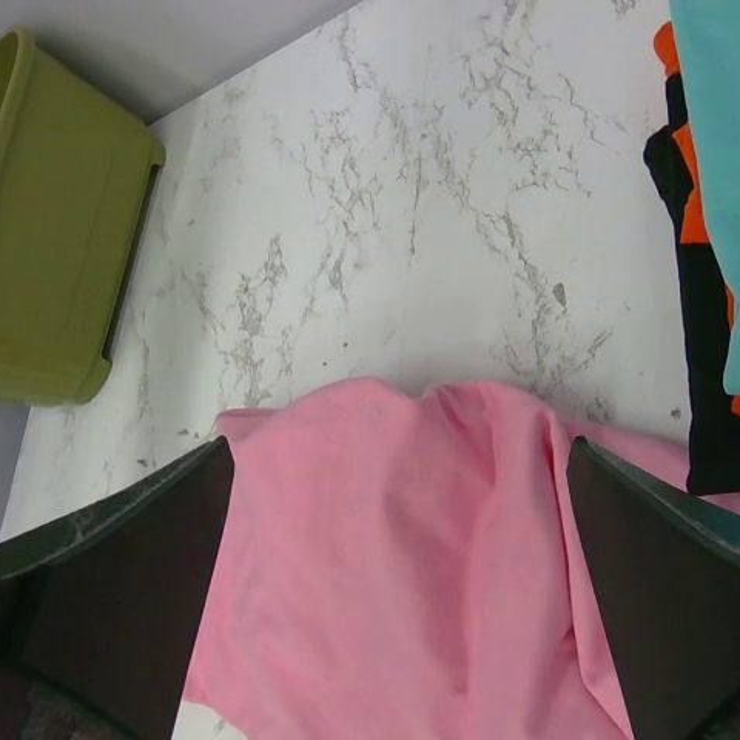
Prompt: Compute the distance along the gripper's forward axis from the finger tips to the pink cloth near (x=403, y=594). In metres, please. Just the number.
Response: 0.032

